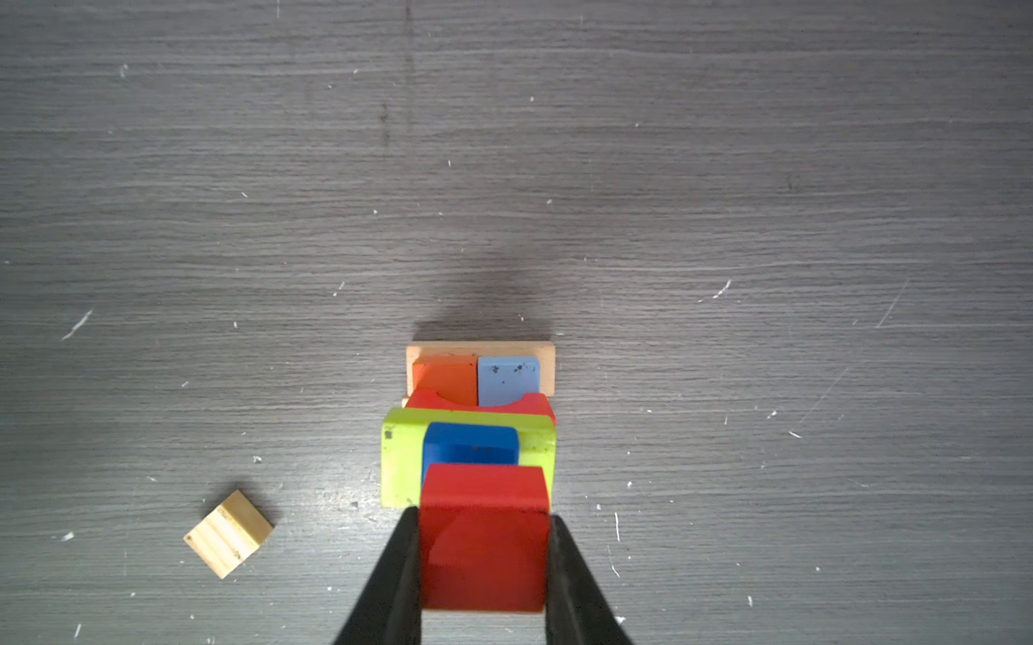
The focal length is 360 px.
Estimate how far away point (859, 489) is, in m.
0.20
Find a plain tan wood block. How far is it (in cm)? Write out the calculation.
Position in the image: (234, 529)
Opposite edges: (210, 513), (248, 555)
Apparent size = √((248 - 210)² + (555 - 513)²) = 57 px
Physical size ≈ 3.0 cm
Distance = focal length × physical size / apparent size = 360 × 3.0 / 57 = 18.9 cm
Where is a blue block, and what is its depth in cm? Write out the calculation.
Position in the image: (453, 442)
Opposite edges: (423, 453), (518, 459)
Apparent size = √((518 - 423)² + (459 - 453)²) = 95 px
Physical size ≈ 3.1 cm
Distance = focal length × physical size / apparent size = 360 × 3.1 / 95 = 11.7 cm
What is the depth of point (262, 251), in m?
0.19
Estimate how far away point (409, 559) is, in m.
0.08
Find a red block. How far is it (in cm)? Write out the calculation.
Position in the image: (482, 504)
Opposite edges: (420, 536), (548, 539)
Apparent size = √((548 - 420)² + (539 - 536)²) = 128 px
Physical size ≈ 2.9 cm
Distance = focal length × physical size / apparent size = 360 × 2.9 / 128 = 8.2 cm
